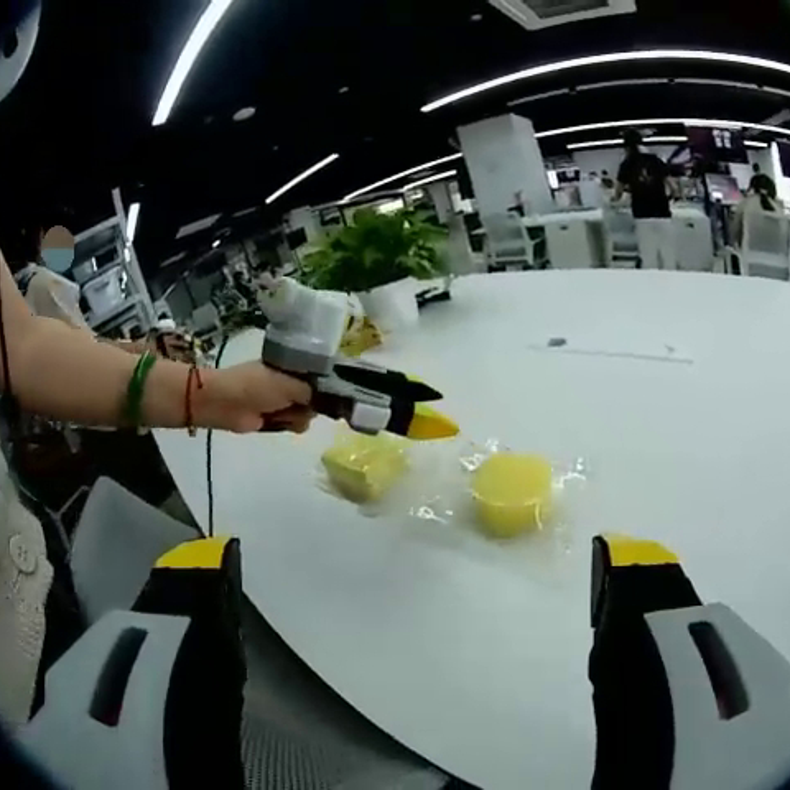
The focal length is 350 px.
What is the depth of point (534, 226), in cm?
301.8
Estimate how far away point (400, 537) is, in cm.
32.0
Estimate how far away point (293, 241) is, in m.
5.042
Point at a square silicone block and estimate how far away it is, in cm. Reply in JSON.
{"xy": [364, 464], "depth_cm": 37.2}
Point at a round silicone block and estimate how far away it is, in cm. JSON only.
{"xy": [511, 491], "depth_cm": 28.7}
